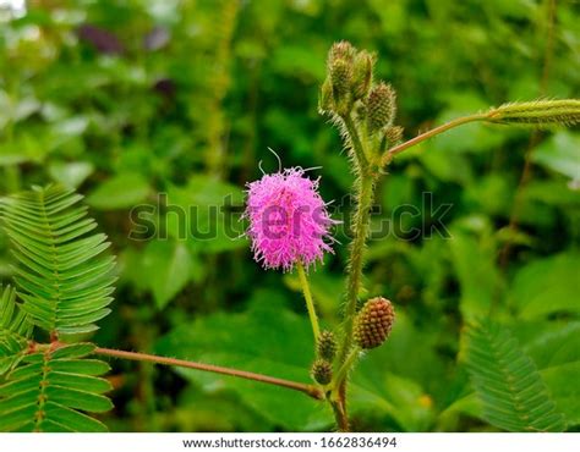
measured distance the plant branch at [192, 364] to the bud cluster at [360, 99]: 0.063 metres
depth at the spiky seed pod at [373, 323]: 0.194 metres
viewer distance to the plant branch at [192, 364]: 0.196 metres
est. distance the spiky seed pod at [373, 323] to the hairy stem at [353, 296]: 0.009 metres
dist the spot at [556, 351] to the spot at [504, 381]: 0.046 metres
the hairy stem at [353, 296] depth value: 0.201 metres
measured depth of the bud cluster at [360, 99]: 0.200 metres
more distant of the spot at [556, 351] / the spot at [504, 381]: The spot at [556, 351]
